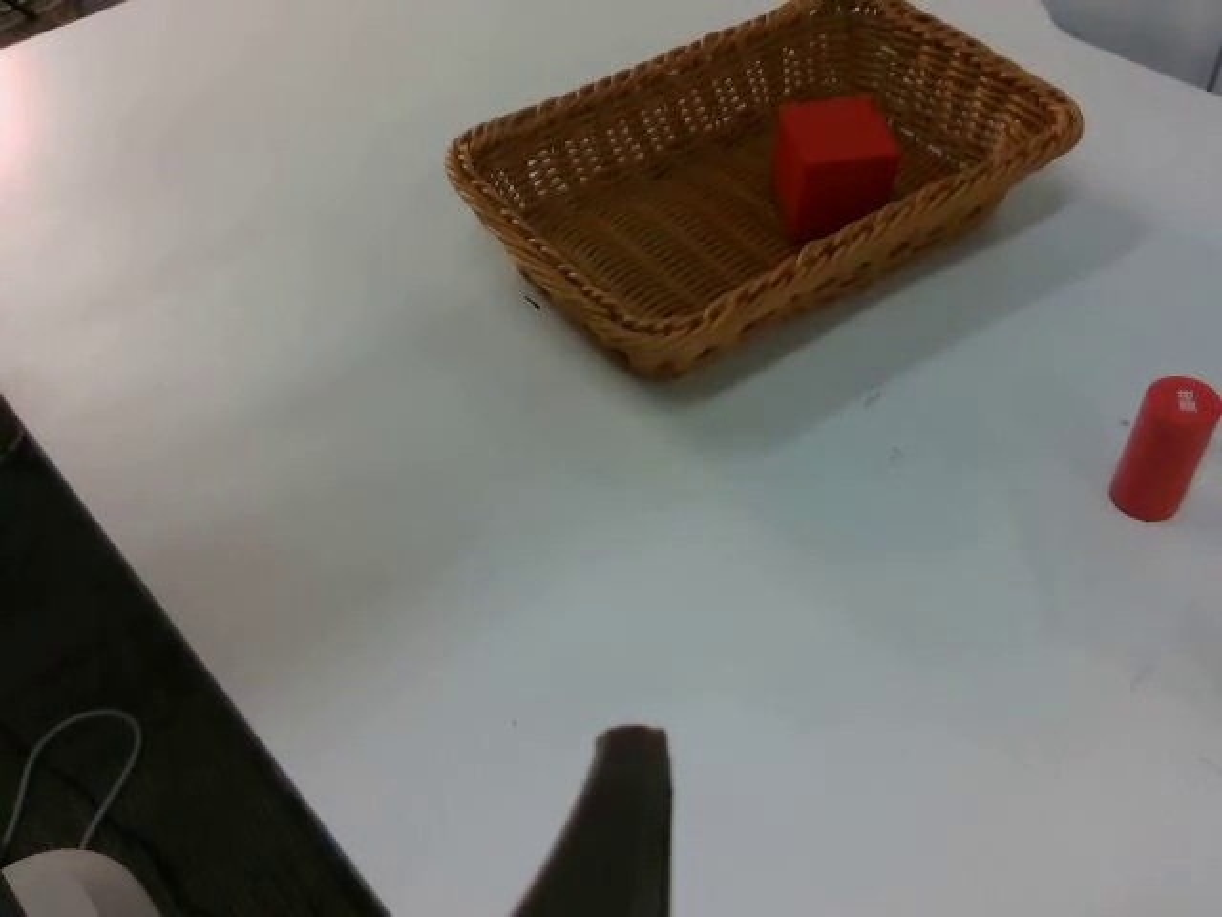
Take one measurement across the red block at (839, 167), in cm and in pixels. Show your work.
True size ≈ 6.6 cm
Edge pixels: (773, 176), (898, 161)
Size in the image = √((898 − 773)² + (176 − 161)²) = 126 px
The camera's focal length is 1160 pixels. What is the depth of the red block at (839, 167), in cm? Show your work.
Distance = focal length × true size ÷ size in the image = 1160 × 6.6 ÷ 126 = 60.8 cm
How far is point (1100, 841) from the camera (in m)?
0.405
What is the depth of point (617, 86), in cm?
63.2
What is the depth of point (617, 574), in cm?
49.1
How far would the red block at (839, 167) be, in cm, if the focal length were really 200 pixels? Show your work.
Distance = focal length × true size ÷ size in the image = 200 × 6.6 ÷ 126 = 10.5 cm
